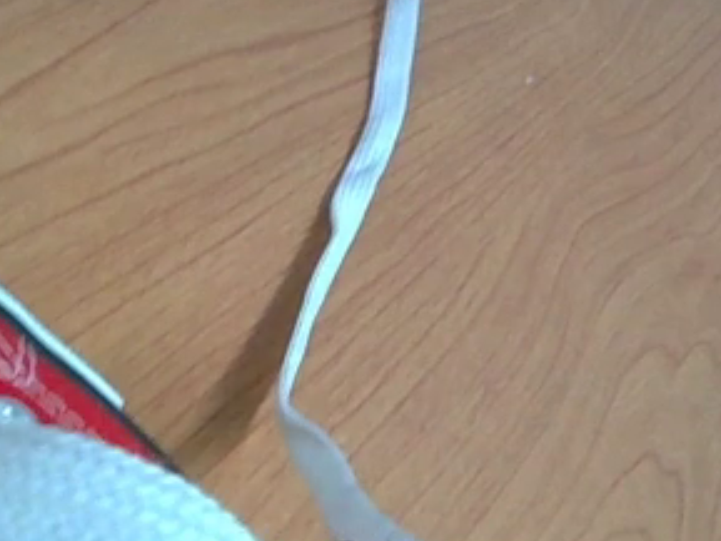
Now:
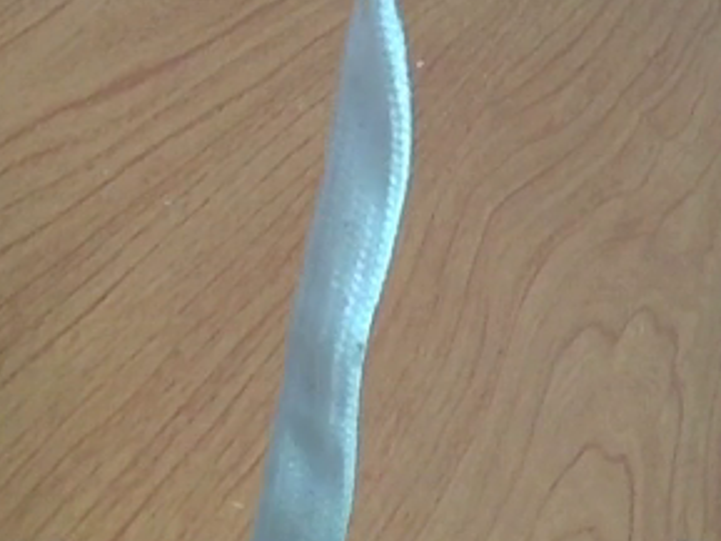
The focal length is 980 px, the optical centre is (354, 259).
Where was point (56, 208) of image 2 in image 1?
[210, 139]
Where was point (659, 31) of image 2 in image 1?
out of view
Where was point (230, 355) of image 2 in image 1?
[347, 303]
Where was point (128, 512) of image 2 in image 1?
[248, 424]
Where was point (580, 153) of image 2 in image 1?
[660, 190]
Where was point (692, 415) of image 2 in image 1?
out of view
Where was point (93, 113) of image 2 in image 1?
[248, 62]
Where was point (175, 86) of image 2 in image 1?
[320, 53]
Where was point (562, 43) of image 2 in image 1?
[652, 88]
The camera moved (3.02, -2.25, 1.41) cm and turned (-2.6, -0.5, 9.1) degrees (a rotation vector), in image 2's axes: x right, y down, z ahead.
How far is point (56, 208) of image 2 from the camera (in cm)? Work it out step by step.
Match in image 1: (210, 139)
Lens distortion: small
Corrected for the turn = (210, 139) rotated by (2.6, 0.5, -9.1) degrees = (197, 118)
Shift in x = 197 - 56 = 141 px
Pixels from centre = 197 - 354 = -157 px
Depth = (focal length * move right - pixels from centre * move ahead) / shift = (980 * 3.02 - (-157) * 1.41) / 141 = (2959.6 - (-221.37)) / 141 = 3180.97 / 141 = 22.6 cm
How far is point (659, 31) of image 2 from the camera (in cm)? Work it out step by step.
Match in image 1: out of view, so can't triangulate
Depth by eye ~ 42.2 cm
